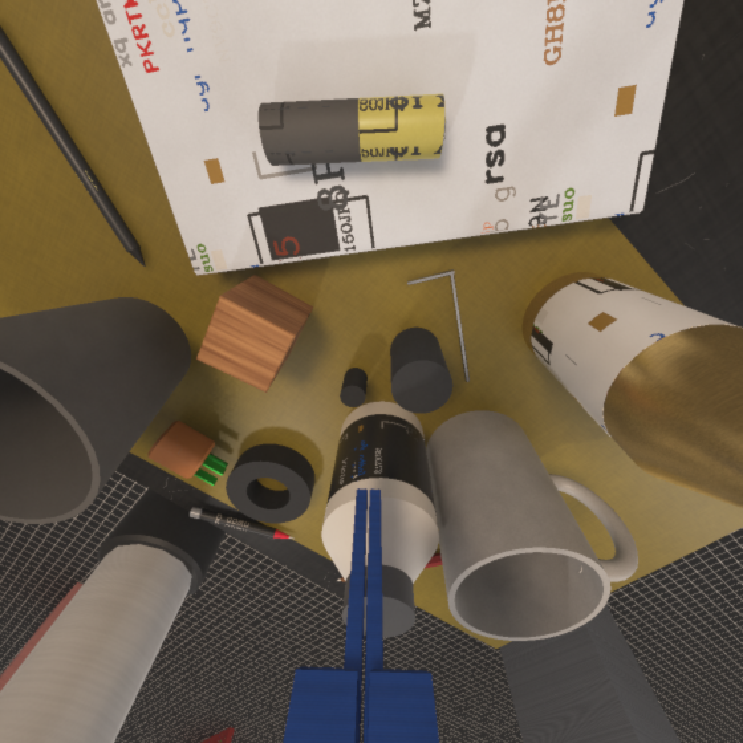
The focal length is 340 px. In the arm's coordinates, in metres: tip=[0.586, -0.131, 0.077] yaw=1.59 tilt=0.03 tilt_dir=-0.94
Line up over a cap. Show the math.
Cap: pixel (353, 388)
Where the gripper would land: (375, 386)
Offset right in the picture ≈ -0.013 m
Offset up in the picture ≈ 0.012 m
Picture right, in the arm's axes = (cos(yaw), sin(yaw)) = (cos(1.59), sin(1.59)) = (-0.019, 1.000)
Picture up, in the arm's axes = (-sin(yaw), cos(yaw)) = (-1.000, -0.019)
Move = offset right · picture right + offset up · picture up = -0.013 · (-0.019, 1.000) + 0.012 · (-1.000, -0.019) = (-0.012, -0.013) m
Goal = tip + move = (0.586, -0.131) + (-0.012, -0.013) = (0.574, -0.144) m
Distance to move = √((-0.012)² + (-0.013)²) = 0.018 m
Lined up already (within 0.02 m)? 0.018 < 0.02, so yes
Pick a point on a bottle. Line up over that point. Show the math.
Bottle: pixel (406, 504)
Where the gripper would land: (375, 386)
Offset right in the picture ≈ 0.017 m
Offset up in the picture ≈ -0.014 m
Picture right, in the arm's axes = (cos(yaw), sin(yaw)) = (cos(1.59), sin(1.59)) = (-0.019, 1.000)
Picture up, in the arm's axes = (-sin(yaw), cos(yaw)) = (-1.000, -0.019)
Move = offset right · picture right + offset up · picture up = 0.017 · (-0.019, 1.000) + (-0.014) · (-1.000, -0.019) = (0.014, 0.017) m
Goal = tip + move = (0.586, -0.131) + (0.014, 0.017) = (0.600, -0.114) m
Distance to move = √(0.014² + 0.017²) = 0.022 m
Lined up already (within 0.02 m)? 0.022 ≥ 0.02, so no
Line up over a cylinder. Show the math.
Cylinder: pixel (418, 372)
Where the gripper would land: (375, 386)
Offset right in the picture ≈ 0.021 m
Offset up in the picture ≈ 0.036 m
Picture right, in the arm's axes = (cos(yaw), sin(yaw)) = (cos(1.59), sin(1.59)) = (-0.019, 1.000)
Picture up, in the arm's axes = (-sin(yaw), cos(yaw)) = (-1.000, -0.019)
Move = offset right · picture right + offset up · picture up = 0.021 · (-0.019, 1.000) + 0.036 · (-1.000, -0.019) = (-0.036, 0.020) m
Goal = tip + move = (0.586, -0.131) + (-0.036, 0.020) = (0.550, -0.111) m
Distance to move = √((-0.036)² + 0.020²) = 0.041 m
Lined up already (within 0.02 m)? 0.041 ≥ 0.02, so no
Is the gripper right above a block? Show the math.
Block: pixel (254, 332)
Where the gripper would land: (375, 386)
Offset right in the picture ≈ -0.058 m
Offset up in the picture ≈ 0.054 m
Picture right, in the arm's axes = (cos(yaw), sin(yaw)) = (cos(1.59), sin(1.59)) = (-0.019, 1.000)
Picture up, in the arm's axes = (-sin(yaw), cos(yaw)) = (-1.000, -0.019)
Move = offset right · picture right + offset up · picture up = -0.058 · (-0.019, 1.000) + 0.054 · (-1.000, -0.019) = (-0.053, -0.059) m
Goal = tip + move = (0.586, -0.131) + (-0.053, -0.059) = (0.533, -0.190) m
Distance to move = √((-0.053)² + (-0.059)²) = 0.079 m
Lined up (within 0.02 m)? 0.079 ≥ 0.02, so no
